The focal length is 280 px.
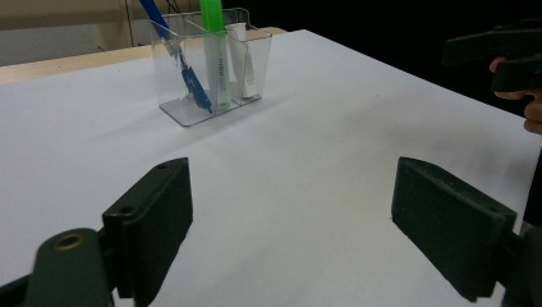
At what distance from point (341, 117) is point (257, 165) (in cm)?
16.2

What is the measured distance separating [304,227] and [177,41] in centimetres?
20.1

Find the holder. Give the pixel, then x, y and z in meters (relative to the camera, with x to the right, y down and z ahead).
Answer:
[211,62], at (-0.061, -0.094, 0.284)

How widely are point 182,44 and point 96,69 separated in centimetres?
20.7

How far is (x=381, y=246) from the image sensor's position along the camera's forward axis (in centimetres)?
23.1

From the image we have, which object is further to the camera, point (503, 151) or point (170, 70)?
point (503, 151)

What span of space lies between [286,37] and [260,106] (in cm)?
31.2

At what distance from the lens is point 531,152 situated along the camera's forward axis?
38.9cm

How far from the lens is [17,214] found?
20.3 centimetres

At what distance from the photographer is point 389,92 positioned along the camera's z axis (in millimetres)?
467

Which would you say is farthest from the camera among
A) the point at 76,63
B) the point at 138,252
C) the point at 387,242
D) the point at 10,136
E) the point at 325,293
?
the point at 76,63

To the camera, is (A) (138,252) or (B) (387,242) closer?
(A) (138,252)

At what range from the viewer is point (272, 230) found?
0.23 meters

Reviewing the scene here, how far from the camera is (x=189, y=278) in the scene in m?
0.19

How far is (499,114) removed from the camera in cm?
47.1

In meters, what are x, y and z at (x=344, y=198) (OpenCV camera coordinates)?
(0.070, 0.043, 0.266)

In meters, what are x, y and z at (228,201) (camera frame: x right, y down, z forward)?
(-0.037, 0.042, 0.243)

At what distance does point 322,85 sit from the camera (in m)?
0.45
